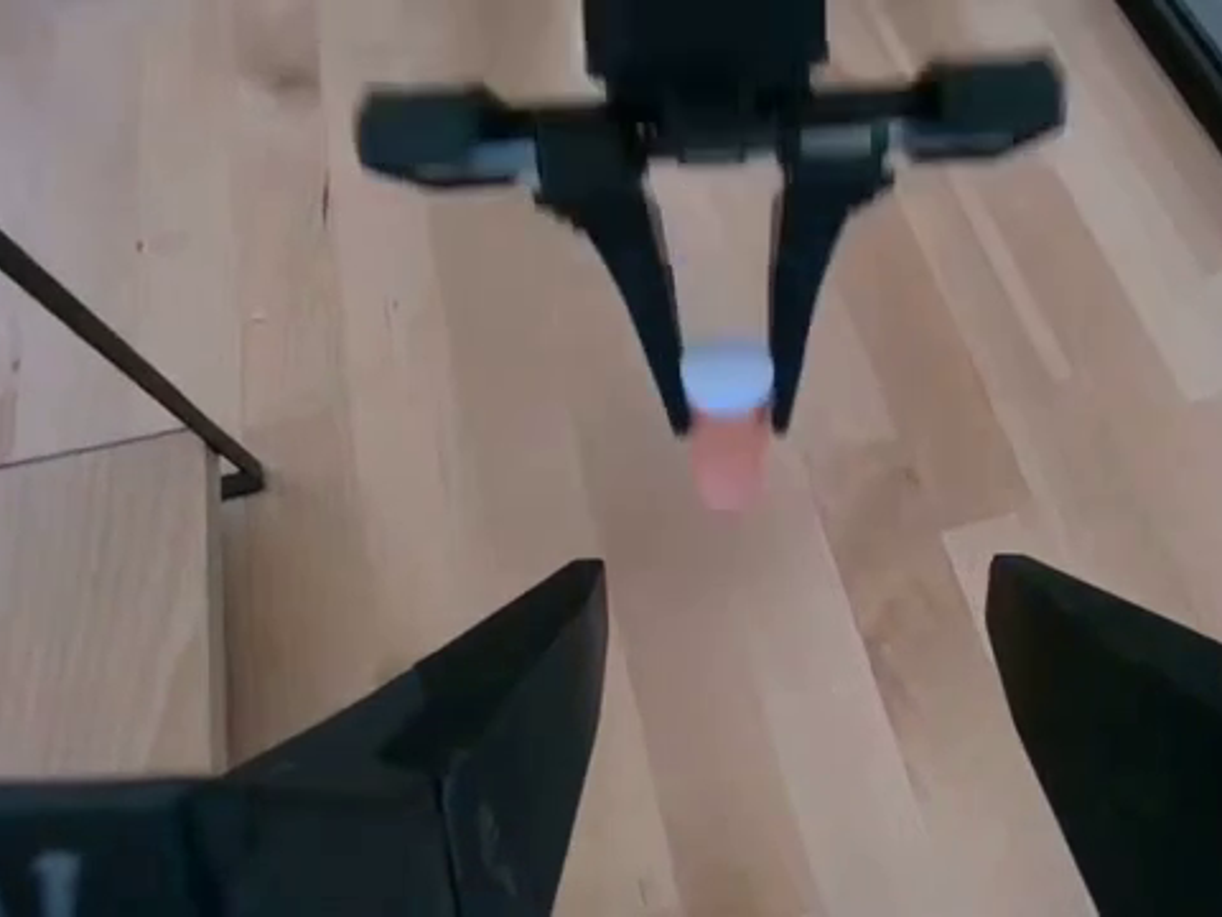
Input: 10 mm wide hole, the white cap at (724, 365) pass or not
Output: No
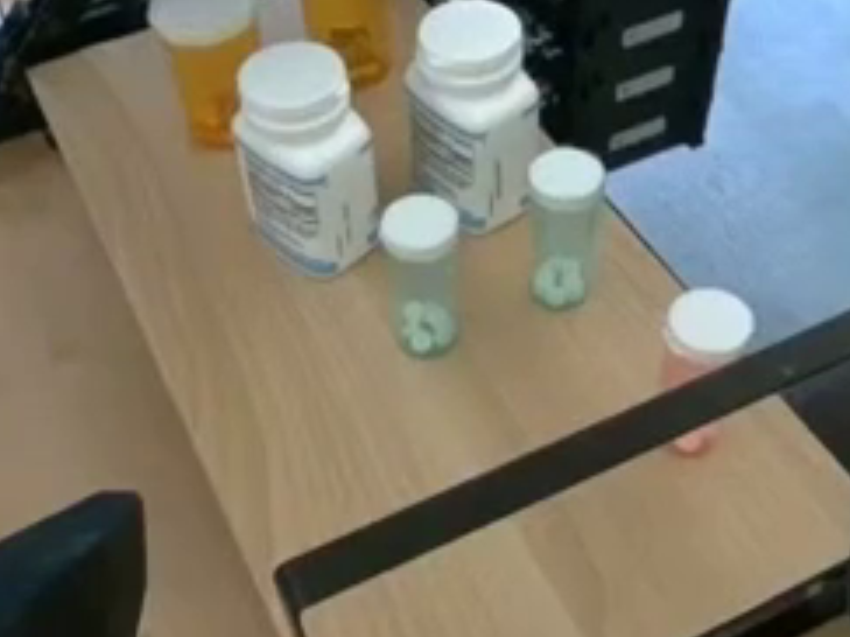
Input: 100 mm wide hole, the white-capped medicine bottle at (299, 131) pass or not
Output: Yes
